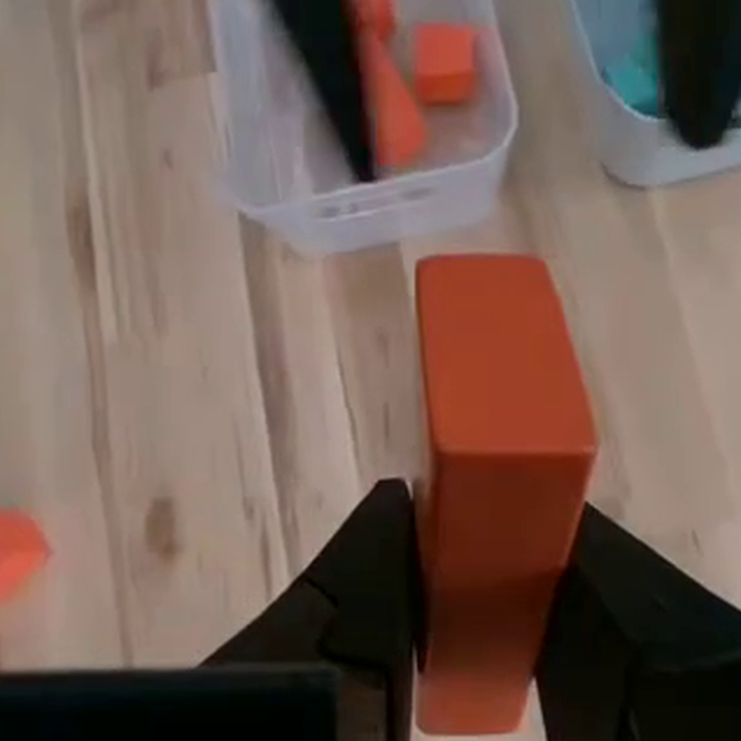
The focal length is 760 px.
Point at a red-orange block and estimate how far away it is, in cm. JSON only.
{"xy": [504, 383], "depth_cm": 7.0}
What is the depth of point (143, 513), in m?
0.406
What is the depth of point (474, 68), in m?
0.402
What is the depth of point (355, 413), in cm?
40.0
